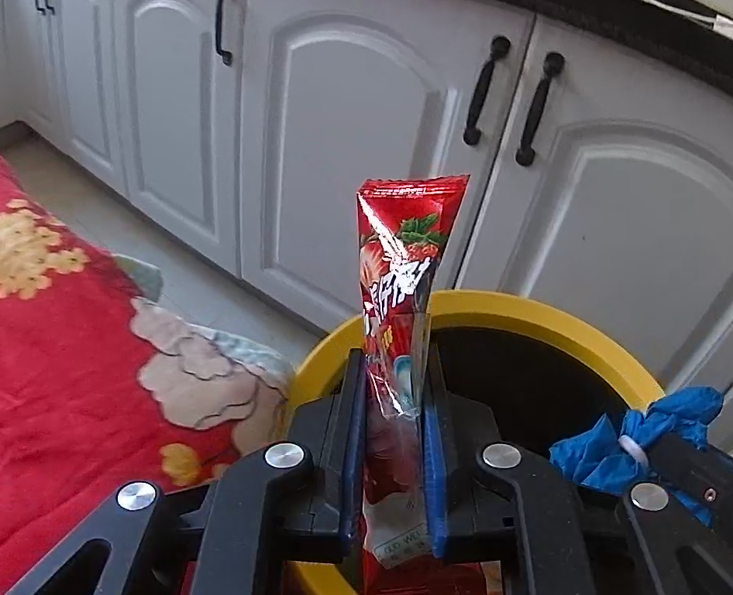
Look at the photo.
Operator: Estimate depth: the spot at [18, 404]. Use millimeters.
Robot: ~170 millimetres
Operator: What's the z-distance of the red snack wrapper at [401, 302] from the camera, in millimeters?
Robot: ~97 millimetres
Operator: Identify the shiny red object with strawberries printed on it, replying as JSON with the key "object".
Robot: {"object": "snack wrapper"}
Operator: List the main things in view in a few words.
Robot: gripper, red wrapper, yellow-rimmed container, floral cloth, cabinets, blue material
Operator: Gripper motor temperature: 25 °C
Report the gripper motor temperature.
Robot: 25 °C
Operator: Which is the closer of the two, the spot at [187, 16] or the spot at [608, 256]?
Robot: the spot at [608, 256]
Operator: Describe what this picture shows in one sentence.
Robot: A black two-jawed gripper holds a shiny red wrapper with strawberries on it above a round yellow-rimmed container, with a red floral cloth to the left and pale cabinets behind.
